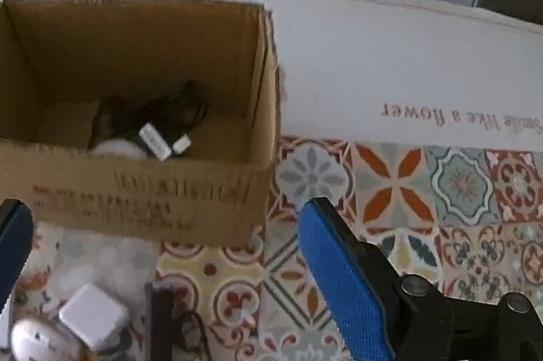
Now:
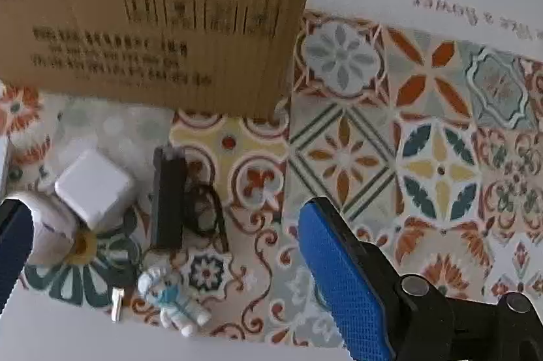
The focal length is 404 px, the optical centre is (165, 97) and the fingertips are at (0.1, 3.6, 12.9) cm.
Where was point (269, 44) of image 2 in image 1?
[242, 205]
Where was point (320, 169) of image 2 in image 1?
[291, 288]
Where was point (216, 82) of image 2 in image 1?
[196, 227]
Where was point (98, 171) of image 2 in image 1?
[97, 303]
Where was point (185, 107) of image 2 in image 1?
[170, 240]
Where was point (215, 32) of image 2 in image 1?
[194, 199]
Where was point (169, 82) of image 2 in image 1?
[155, 226]
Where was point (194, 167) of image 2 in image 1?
[180, 294]
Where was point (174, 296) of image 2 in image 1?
out of view
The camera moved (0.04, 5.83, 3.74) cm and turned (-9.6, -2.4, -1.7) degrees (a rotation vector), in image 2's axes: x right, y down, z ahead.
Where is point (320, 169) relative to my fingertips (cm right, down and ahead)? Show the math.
Same point in image 1: (291, 288)
Lens distortion: too large to triangulate
Depth by eye ≈ 28.2 cm
Right of the camera ≈ 11.5 cm
Down from the camera ≈ 5.3 cm
From the fingertips = (right, down, depth) - fingertips = (11.5, 5.3, 28.2) - (0.1, 3.6, 12.9) = (11.4, 1.7, 15.3) cm
If I closed now, would that point be between the fingertips? no
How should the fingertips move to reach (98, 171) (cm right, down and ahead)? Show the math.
Same point in image 1: (97, 303)
Lens distortion: too large to triangulate
Depth by eye ≈ 26.5 cm
Right of the camera ≈ -4.5 cm
Down from the camera ≈ 5.0 cm
From the fingertips = (right, down, depth) - fingertips = (-4.5, 5.0, 26.5) - (0.1, 3.6, 12.9) = (-4.6, 1.4, 13.6) cm
If I closed now, would that point be between the fingertips? no
